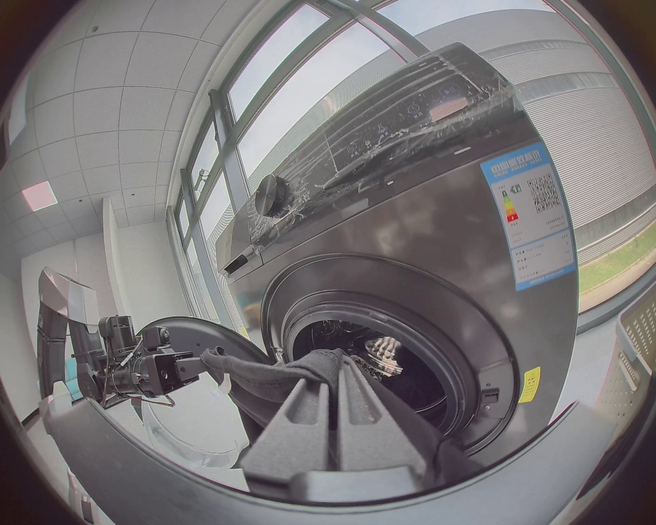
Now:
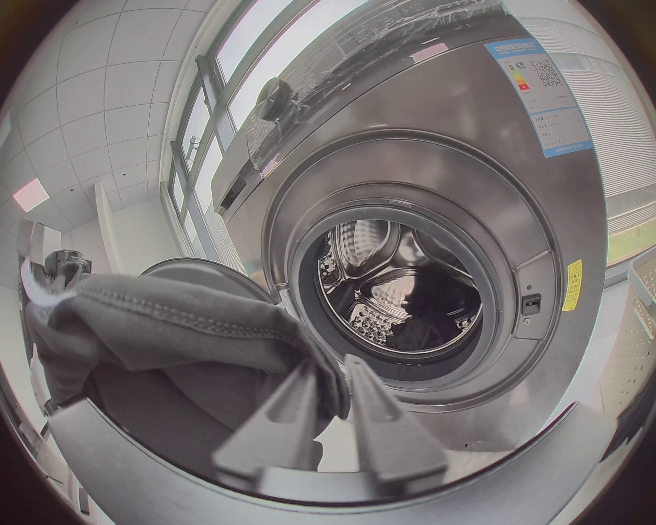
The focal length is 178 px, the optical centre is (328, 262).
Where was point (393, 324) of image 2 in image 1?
[383, 377]
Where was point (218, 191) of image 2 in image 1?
[222, 256]
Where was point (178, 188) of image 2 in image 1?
[184, 215]
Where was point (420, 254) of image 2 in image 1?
hidden
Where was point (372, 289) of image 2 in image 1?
[365, 343]
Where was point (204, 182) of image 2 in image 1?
[209, 214]
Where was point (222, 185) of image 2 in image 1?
[226, 252]
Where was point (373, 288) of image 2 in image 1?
[366, 342]
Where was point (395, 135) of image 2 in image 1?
[376, 260]
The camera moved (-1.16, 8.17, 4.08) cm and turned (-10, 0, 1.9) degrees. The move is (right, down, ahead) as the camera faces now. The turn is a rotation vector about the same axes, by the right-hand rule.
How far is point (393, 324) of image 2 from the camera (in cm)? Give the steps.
In image 1: (383, 377)
Lens distortion: too large to triangulate
Depth by eye ≈ 54.3 cm
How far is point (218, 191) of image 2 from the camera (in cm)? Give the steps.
In image 1: (222, 256)
Lens distortion: too large to triangulate
Depth by eye ≈ 33.5 cm
